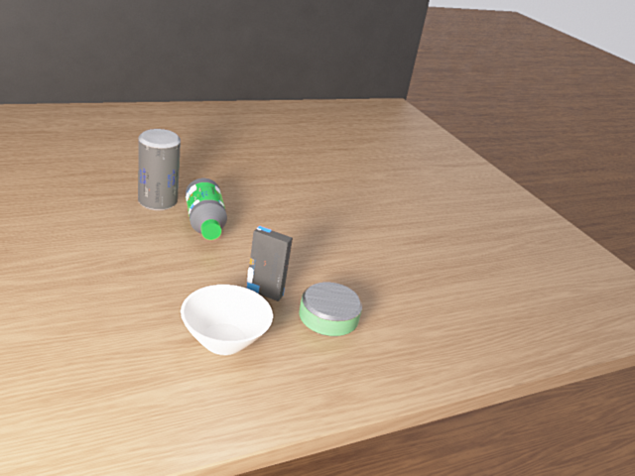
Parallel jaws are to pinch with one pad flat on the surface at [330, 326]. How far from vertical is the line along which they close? 90°
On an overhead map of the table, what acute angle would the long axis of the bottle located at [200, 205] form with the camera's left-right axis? 75°
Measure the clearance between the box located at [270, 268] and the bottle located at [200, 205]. 10.3 centimetres
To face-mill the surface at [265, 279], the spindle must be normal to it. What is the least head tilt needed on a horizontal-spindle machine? 0°
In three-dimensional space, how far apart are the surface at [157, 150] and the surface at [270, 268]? 28.5 centimetres
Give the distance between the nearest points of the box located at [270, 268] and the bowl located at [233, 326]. 5.5 centimetres
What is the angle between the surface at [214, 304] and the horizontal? 57°
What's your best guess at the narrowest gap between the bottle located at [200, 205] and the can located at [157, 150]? 1.5 centimetres
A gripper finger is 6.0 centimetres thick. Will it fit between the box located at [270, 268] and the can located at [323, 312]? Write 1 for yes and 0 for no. 0
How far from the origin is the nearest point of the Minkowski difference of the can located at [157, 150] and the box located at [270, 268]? 23.4 centimetres
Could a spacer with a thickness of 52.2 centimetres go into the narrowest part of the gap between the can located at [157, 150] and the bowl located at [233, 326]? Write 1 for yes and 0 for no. 0
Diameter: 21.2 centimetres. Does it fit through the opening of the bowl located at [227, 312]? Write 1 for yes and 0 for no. 0
